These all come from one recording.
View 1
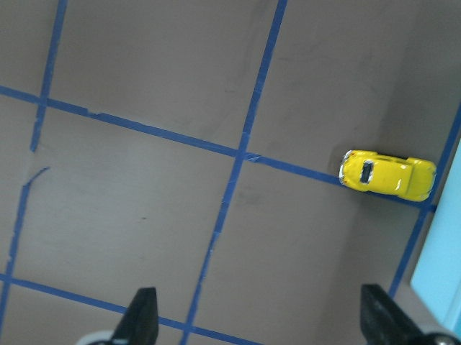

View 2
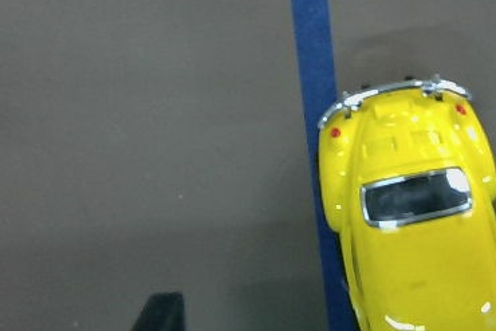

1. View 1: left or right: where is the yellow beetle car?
right
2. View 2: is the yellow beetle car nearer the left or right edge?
right
